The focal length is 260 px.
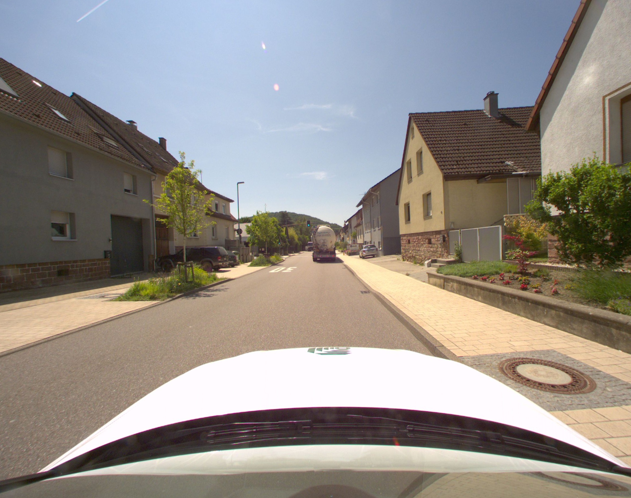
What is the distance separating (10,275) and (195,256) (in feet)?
27.6

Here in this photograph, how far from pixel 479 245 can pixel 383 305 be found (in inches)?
240

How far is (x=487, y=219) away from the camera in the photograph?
1266 cm

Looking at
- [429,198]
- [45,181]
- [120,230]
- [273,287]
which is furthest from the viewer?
[120,230]

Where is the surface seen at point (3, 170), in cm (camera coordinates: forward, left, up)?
(1026, 1160, 290)

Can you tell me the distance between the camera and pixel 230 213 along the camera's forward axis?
3353cm

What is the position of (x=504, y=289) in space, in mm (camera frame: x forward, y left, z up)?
(5032, -3728, -790)

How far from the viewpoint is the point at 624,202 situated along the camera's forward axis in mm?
3928

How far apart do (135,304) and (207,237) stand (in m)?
20.1

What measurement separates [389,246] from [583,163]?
72.7 ft

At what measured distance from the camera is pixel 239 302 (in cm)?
787

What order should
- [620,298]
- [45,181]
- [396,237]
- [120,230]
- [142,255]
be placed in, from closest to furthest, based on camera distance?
[620,298] → [45,181] → [120,230] → [142,255] → [396,237]

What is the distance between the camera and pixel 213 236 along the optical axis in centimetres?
2930

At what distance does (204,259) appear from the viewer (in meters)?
18.0

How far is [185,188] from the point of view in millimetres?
10905

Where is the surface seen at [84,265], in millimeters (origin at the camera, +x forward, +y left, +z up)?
(13544, 11414, -806)

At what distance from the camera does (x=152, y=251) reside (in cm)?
1848

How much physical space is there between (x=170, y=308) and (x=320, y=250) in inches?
806

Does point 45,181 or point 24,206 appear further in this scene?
point 45,181

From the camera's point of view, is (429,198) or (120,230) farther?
(120,230)

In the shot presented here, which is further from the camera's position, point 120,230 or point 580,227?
point 120,230

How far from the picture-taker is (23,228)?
10.9 meters

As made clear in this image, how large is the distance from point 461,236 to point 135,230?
1943cm
